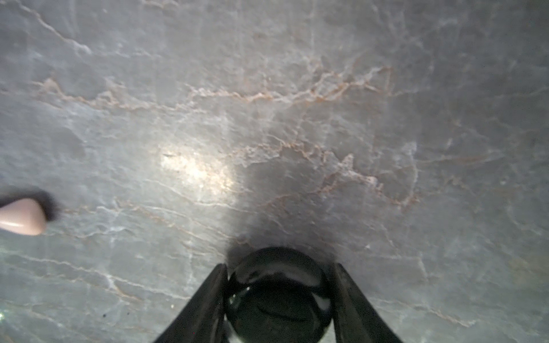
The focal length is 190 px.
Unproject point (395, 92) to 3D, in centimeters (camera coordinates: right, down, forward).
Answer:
(4.5, -2.6, 7.3)

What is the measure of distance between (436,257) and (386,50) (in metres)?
0.091

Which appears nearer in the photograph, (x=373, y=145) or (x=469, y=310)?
(x=373, y=145)

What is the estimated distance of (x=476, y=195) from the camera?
0.270 feet

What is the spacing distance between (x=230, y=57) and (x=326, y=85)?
3.8cm

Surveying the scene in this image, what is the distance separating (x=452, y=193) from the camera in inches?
3.26

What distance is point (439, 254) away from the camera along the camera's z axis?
0.300 ft

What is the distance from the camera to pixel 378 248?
0.092 m

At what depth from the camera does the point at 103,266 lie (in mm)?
103

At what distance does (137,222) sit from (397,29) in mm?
134

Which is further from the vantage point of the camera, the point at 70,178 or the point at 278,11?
the point at 70,178

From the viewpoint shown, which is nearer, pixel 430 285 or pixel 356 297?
pixel 356 297

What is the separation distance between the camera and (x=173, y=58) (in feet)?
0.240

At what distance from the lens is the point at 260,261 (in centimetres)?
8.6

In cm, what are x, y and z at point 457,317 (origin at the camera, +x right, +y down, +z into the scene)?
(9.6, 7.4, 10.1)

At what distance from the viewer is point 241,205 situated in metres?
0.089

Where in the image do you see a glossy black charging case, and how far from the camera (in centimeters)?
(278, 297), 7.9 centimeters

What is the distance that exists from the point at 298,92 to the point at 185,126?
0.157ft
